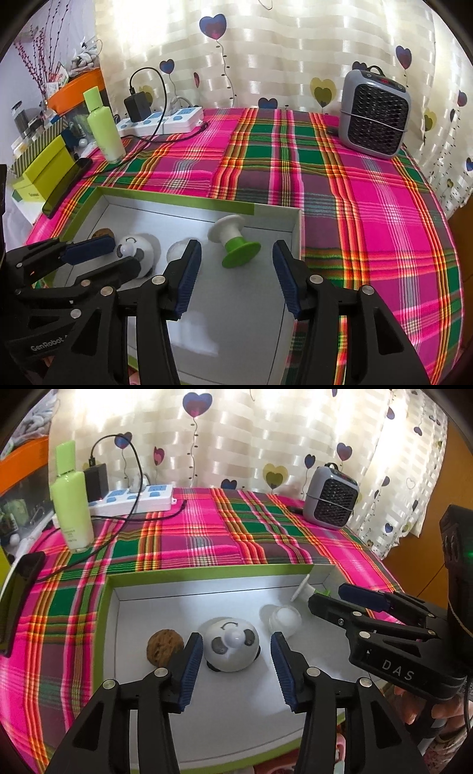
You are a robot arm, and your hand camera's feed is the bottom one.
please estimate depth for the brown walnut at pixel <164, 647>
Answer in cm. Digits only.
11
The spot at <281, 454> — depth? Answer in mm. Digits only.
372
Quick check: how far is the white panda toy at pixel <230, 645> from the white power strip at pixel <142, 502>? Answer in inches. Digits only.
10
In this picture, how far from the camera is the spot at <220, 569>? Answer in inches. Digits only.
6
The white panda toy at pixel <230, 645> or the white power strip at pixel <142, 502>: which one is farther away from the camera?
white power strip
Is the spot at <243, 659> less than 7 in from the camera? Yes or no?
yes
